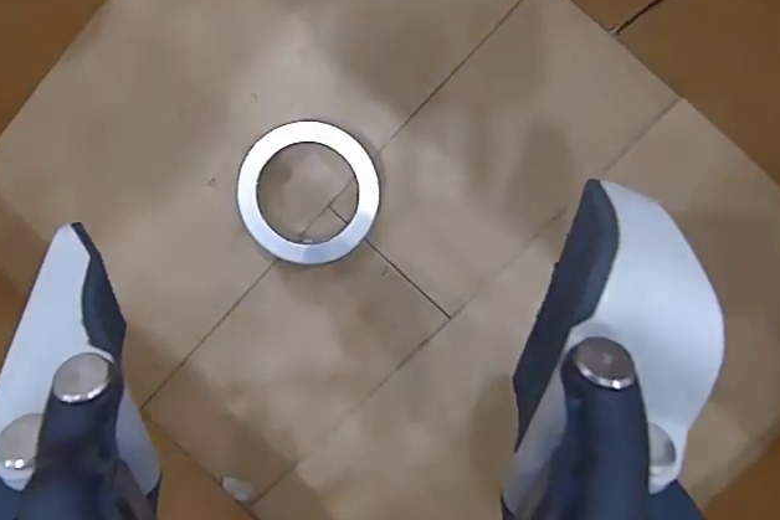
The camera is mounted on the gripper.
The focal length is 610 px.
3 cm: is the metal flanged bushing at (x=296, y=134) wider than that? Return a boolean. True
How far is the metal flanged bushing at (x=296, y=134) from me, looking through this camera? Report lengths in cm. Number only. 21.4
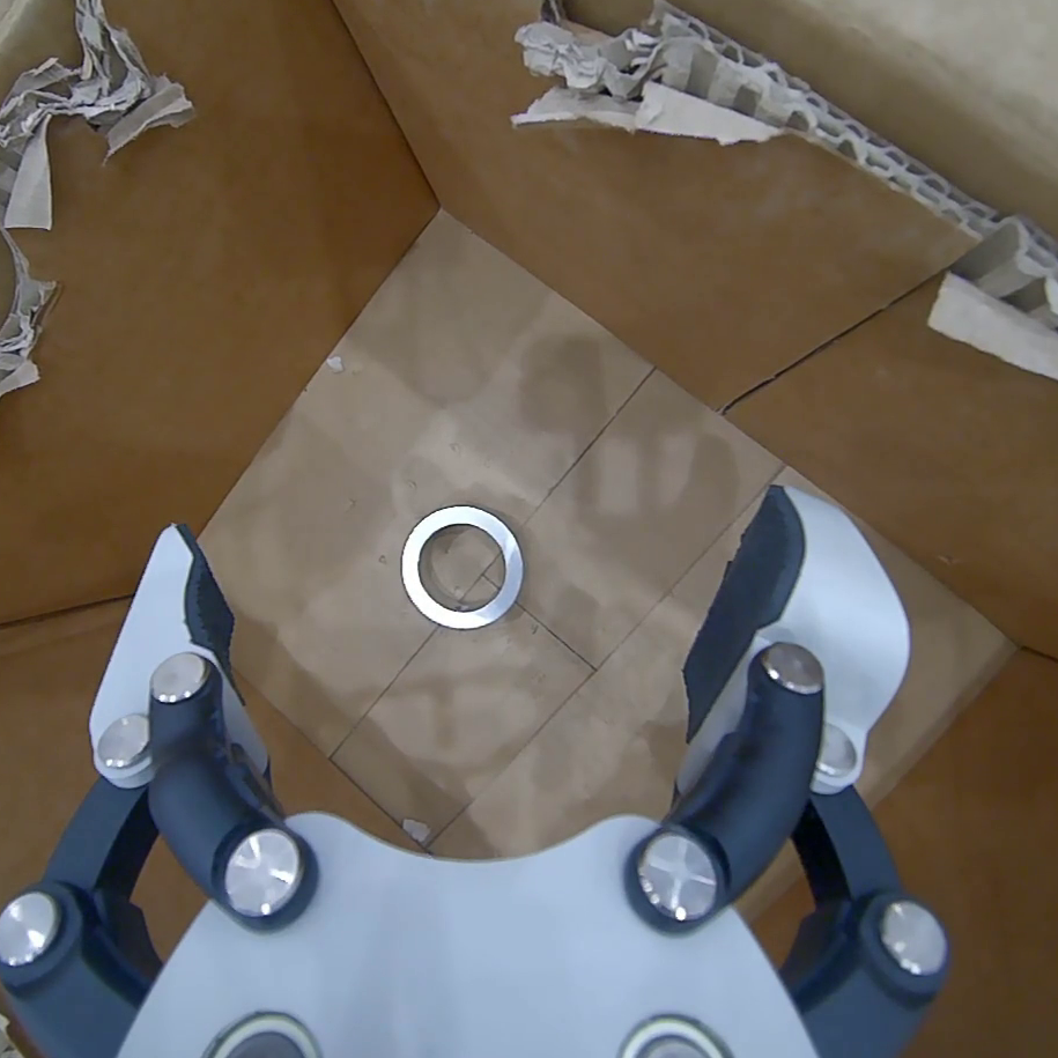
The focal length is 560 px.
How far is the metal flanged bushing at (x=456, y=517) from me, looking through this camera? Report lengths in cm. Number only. 23.0
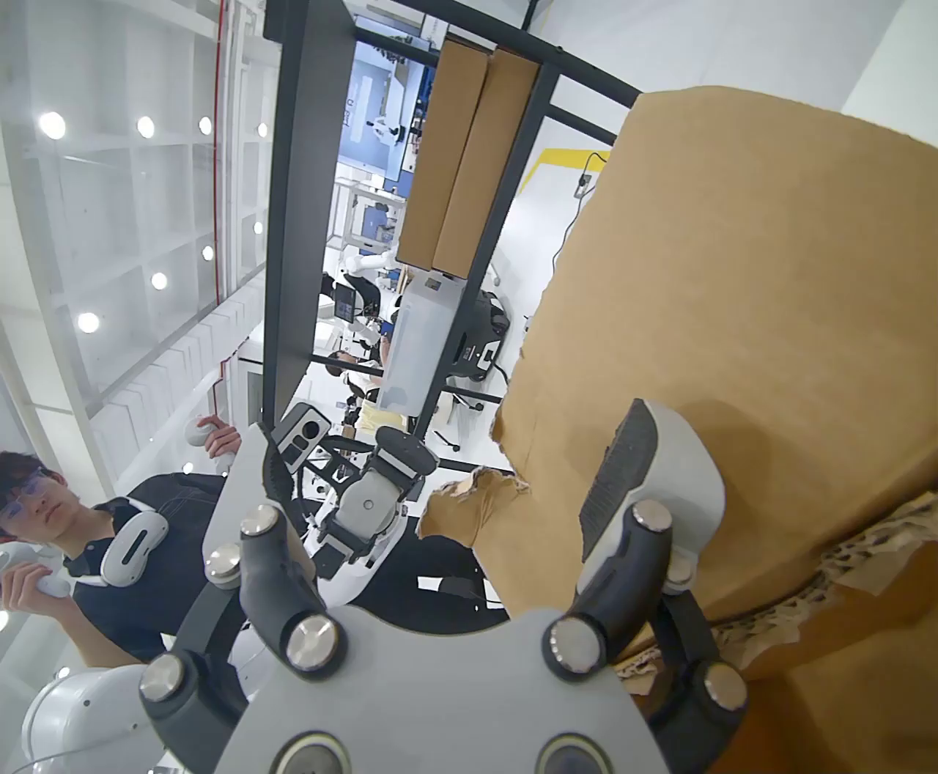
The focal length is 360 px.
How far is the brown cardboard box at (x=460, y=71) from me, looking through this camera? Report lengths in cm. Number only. 42.6
